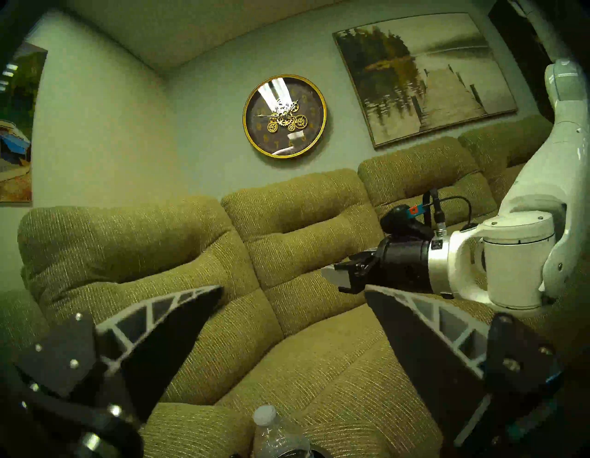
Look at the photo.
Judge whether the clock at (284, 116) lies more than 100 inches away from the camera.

No.

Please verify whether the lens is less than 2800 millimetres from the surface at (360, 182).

Yes.

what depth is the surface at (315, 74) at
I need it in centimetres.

149.8 centimetres.

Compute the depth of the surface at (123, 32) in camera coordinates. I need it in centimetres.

116.0 centimetres.

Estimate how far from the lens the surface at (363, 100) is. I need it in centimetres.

142.6 centimetres.

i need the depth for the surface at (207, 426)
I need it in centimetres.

27.3 centimetres.

